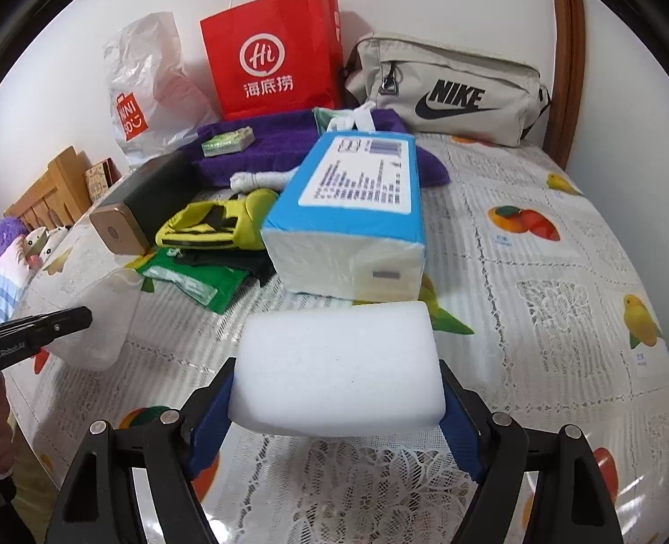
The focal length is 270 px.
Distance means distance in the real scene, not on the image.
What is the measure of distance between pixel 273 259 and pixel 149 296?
0.426 feet

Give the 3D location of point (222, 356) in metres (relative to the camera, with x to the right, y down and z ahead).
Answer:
(-0.069, 0.051, 0.153)

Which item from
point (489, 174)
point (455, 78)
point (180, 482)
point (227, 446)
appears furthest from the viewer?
point (455, 78)

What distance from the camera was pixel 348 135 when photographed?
226mm

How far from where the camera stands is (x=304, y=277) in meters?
0.168

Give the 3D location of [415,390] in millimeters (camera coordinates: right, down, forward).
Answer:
(28, 41, 85)

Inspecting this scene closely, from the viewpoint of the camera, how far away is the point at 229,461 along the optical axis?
0.107 m

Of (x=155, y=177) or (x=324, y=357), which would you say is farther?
(x=155, y=177)

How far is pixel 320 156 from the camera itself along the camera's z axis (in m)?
0.198

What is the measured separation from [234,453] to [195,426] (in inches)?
2.66

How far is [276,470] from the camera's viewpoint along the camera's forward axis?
0.341ft

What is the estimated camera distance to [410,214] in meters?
0.142

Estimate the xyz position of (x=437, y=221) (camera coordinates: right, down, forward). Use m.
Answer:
(0.091, -0.046, 0.228)

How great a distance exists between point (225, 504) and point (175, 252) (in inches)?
8.24

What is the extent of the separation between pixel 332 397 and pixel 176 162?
1.006 ft

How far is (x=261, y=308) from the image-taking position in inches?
6.95

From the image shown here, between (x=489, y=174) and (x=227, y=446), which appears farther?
(x=489, y=174)

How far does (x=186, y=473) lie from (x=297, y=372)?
0.054 metres

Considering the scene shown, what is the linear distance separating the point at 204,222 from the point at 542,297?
28.3 cm

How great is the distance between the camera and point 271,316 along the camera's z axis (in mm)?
112

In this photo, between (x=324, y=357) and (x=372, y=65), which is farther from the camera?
(x=372, y=65)

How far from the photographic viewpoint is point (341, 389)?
8.8 centimetres

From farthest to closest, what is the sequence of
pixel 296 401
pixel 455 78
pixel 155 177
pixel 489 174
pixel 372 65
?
pixel 372 65 → pixel 455 78 → pixel 489 174 → pixel 155 177 → pixel 296 401
